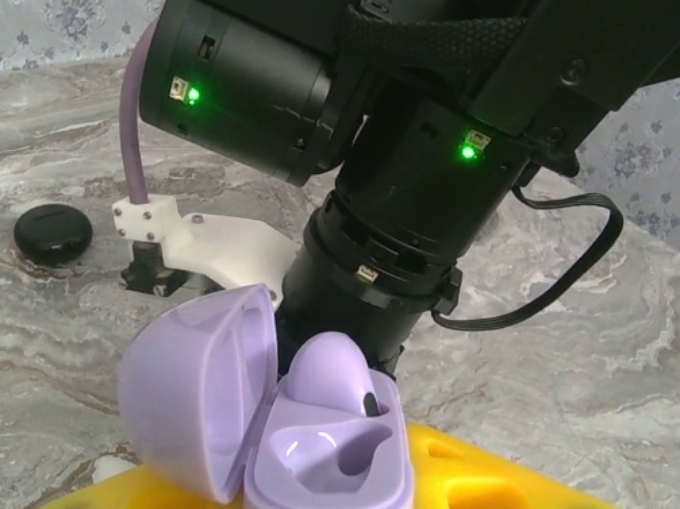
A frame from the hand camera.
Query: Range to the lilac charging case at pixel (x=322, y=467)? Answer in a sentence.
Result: The lilac charging case at pixel (x=322, y=467) has a depth from the camera of 6.9 cm.
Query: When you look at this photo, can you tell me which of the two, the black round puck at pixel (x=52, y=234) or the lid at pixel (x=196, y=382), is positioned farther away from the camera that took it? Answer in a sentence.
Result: For the black round puck at pixel (x=52, y=234) versus the lid at pixel (x=196, y=382), the deeper object is the black round puck.
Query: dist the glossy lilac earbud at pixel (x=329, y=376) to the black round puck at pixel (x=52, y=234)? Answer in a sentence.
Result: The distance from the glossy lilac earbud at pixel (x=329, y=376) to the black round puck at pixel (x=52, y=234) is 33.3 cm.
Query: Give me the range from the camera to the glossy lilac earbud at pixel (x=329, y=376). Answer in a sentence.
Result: The glossy lilac earbud at pixel (x=329, y=376) is at a depth of 7.8 cm.
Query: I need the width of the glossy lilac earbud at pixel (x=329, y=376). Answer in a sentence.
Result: To grasp the glossy lilac earbud at pixel (x=329, y=376), the gripper must open about 1.2 cm.
